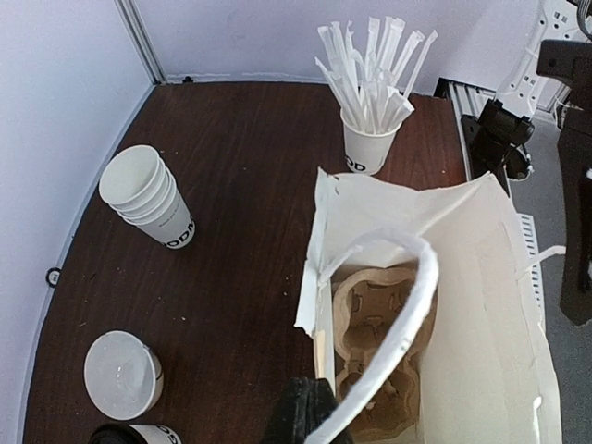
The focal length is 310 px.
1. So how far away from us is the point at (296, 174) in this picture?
50.9 cm.
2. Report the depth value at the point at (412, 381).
28.8 cm.
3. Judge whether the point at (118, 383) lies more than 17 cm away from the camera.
Yes.
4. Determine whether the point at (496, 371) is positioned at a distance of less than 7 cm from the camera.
No.
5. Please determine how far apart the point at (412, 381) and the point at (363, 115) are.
30.5 cm.
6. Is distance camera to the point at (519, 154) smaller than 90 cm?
Yes.
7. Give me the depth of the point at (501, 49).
49.6 cm.
